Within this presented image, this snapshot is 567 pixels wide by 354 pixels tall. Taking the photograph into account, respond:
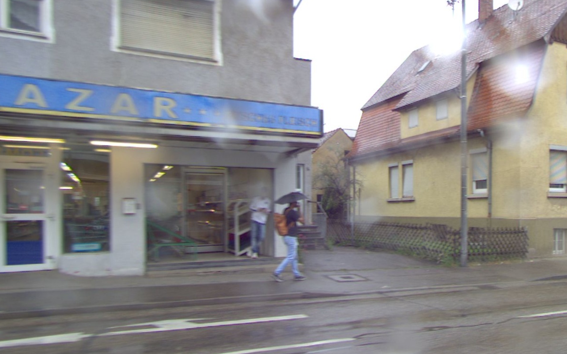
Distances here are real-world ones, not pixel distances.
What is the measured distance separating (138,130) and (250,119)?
2175mm

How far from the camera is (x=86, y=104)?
9.01 meters

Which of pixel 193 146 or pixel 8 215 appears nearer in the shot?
pixel 8 215

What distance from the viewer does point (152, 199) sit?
1280 cm

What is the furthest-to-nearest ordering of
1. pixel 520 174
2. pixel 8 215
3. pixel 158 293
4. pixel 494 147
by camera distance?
pixel 494 147
pixel 520 174
pixel 158 293
pixel 8 215

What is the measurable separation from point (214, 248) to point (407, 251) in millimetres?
6036

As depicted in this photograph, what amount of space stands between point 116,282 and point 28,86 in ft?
12.0

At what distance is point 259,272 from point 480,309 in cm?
943

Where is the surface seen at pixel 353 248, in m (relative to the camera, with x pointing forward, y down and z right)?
(15.29, 2.28, 2.34)

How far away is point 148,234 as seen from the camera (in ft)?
38.0

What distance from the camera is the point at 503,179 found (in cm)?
1517

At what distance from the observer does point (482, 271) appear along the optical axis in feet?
37.5

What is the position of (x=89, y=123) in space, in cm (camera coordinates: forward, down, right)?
(895, -89, -340)

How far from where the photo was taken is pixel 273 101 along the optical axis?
10.2 metres

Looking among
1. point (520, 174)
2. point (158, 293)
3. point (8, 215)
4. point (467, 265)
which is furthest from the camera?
point (520, 174)

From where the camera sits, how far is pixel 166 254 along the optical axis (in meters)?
12.3

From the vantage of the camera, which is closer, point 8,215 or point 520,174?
point 8,215

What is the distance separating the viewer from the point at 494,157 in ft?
51.1

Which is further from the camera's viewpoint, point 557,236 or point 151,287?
point 557,236

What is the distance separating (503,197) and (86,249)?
12603mm

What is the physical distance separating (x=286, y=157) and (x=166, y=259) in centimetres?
364

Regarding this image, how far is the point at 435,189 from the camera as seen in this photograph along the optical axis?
61.2ft

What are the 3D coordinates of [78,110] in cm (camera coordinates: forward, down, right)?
(896, -111, -358)
